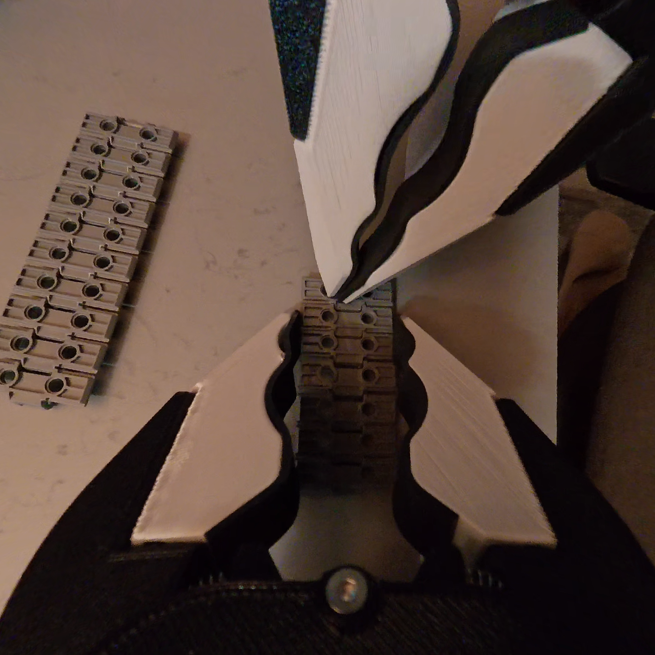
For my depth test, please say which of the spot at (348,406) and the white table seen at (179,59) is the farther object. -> white table seen at (179,59)
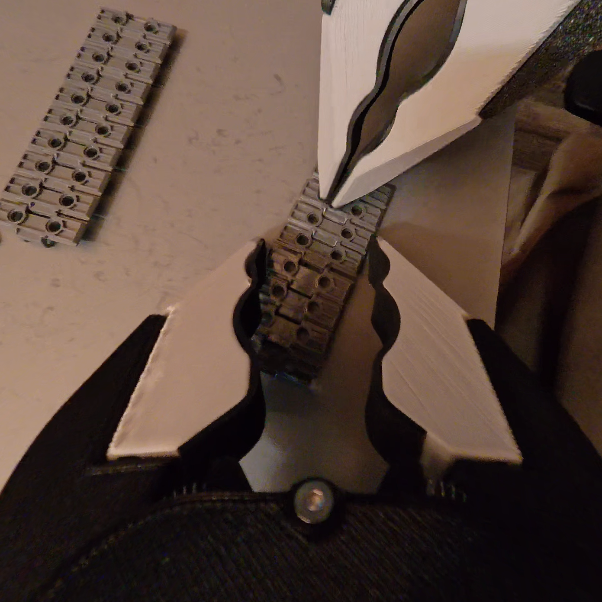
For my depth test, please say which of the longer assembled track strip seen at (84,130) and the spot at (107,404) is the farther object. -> longer assembled track strip seen at (84,130)
